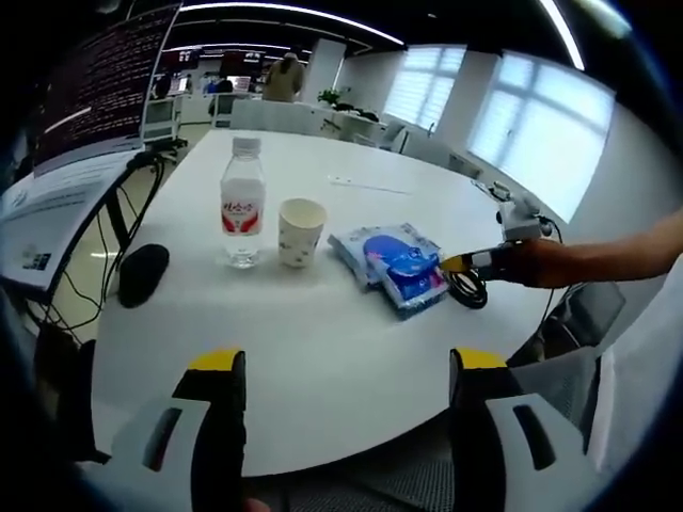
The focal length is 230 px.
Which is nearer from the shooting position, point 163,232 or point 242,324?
point 242,324

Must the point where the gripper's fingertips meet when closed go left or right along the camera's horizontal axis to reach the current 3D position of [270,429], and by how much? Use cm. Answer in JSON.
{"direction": "left", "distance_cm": 6.7}

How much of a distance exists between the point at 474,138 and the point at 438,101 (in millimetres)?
1037

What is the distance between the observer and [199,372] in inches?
2.92

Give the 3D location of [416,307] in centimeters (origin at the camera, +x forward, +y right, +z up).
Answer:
(31.3, 10.0, -7.7)

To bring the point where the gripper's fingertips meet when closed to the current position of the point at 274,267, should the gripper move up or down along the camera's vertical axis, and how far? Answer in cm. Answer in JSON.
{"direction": "up", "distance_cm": 3.3}

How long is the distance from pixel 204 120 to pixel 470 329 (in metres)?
5.612

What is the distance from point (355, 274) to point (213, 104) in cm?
278.4

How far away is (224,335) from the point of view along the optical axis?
0.207 meters

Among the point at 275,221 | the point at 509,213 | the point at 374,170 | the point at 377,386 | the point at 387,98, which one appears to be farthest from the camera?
the point at 387,98

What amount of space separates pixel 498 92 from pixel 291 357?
3.525 m

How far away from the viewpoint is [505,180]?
2167 mm

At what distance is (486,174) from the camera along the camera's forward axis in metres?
2.391

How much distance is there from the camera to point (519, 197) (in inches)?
10.06

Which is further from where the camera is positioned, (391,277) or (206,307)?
(391,277)

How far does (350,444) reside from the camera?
0.157m

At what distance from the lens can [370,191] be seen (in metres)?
0.622

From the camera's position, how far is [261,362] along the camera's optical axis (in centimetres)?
20.0

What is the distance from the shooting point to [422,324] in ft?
0.980

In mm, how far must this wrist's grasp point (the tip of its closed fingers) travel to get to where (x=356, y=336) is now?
143

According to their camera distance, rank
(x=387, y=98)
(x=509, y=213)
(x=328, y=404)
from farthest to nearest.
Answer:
1. (x=387, y=98)
2. (x=509, y=213)
3. (x=328, y=404)

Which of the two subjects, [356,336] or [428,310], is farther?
[428,310]

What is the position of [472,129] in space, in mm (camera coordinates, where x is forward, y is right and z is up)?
(2450, 1730, 1748)

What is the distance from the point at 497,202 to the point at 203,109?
214.82 inches

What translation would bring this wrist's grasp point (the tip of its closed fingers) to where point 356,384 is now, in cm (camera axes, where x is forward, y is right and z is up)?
(8.6, 1.2, -8.6)

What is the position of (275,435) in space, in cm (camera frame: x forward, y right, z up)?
(14.6, -6.5, -16.2)

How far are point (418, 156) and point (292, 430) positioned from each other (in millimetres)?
1994
